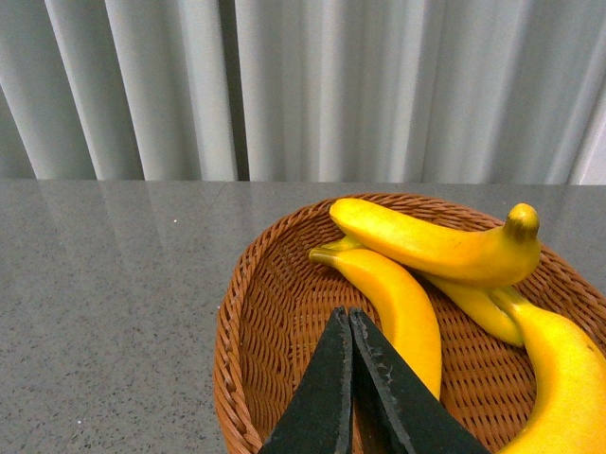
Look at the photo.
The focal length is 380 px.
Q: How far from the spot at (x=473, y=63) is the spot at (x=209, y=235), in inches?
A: 17.6 inches
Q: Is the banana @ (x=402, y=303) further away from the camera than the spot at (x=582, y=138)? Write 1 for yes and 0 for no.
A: 0
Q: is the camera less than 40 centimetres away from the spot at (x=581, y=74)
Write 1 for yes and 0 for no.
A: 0
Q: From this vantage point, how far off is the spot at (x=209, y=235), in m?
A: 0.459 metres
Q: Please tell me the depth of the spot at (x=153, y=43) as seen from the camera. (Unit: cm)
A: 53.0 centimetres
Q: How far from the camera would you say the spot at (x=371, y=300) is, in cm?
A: 31.9 centimetres
